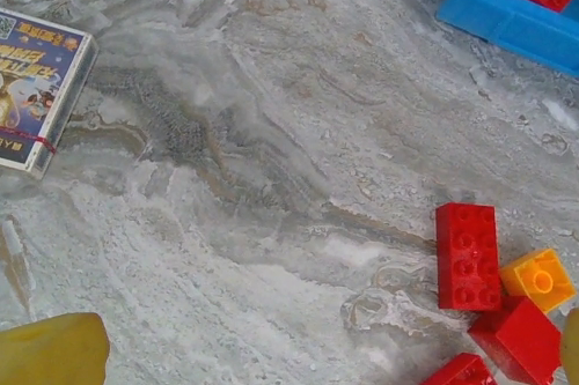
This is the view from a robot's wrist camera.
(1) Which side of the orange lego at pixel (539, 279) are the jaws on in the picture, left or right?
Solution: left
(2) If the orange lego at pixel (539, 279) had to go to where the printed card at pixel (13, 87) is, what would the move be in the camera's left/right, up/down and forward/back directions? Use m.
Solution: left by 0.305 meters, then up by 0.114 meters, then back by 0.035 meters
